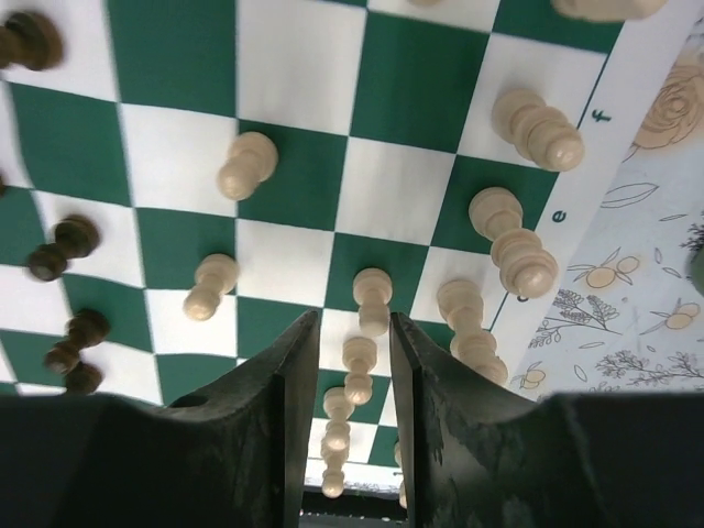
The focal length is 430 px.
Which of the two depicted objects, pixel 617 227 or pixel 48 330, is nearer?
pixel 617 227

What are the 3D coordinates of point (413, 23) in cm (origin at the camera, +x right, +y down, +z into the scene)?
(1.7, -7.2, 12.5)

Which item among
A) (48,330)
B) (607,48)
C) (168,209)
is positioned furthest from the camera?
(48,330)

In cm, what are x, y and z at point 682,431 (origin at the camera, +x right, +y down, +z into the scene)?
(2.4, 1.2, 3.2)

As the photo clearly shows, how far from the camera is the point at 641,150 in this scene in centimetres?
14.5

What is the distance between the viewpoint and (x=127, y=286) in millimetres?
178

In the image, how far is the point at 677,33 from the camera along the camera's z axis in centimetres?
12.5

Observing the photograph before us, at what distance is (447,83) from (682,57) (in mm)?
71

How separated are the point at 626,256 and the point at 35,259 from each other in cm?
21.6

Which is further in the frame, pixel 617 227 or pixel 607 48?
pixel 617 227

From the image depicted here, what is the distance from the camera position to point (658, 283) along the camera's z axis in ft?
0.58

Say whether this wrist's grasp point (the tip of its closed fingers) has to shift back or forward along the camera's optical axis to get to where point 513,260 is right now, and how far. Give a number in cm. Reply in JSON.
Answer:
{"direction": "back", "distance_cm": 2.9}

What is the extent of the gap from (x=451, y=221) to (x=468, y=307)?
0.109ft

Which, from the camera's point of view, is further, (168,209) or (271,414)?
(168,209)

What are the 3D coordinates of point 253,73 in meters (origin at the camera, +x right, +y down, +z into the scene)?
(-0.032, -0.061, 0.133)

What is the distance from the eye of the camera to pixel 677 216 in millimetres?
159

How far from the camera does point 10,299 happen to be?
7.24 inches

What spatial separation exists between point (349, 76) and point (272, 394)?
0.323 feet

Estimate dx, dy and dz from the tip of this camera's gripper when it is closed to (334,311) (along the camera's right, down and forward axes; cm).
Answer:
(-0.7, -0.1, 3.6)

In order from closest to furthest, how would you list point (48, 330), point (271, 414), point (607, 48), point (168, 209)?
point (271, 414) < point (607, 48) < point (168, 209) < point (48, 330)

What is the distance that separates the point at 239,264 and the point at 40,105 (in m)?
0.08

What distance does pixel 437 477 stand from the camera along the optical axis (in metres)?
0.07

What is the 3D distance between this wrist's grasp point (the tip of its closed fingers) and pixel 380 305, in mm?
16

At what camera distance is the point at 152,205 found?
15.7 centimetres

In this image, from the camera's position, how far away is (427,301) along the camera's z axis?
182mm

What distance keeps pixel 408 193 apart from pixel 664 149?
8.8 centimetres

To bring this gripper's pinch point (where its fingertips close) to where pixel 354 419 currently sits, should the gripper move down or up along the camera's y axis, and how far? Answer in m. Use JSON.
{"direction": "down", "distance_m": 0.060}
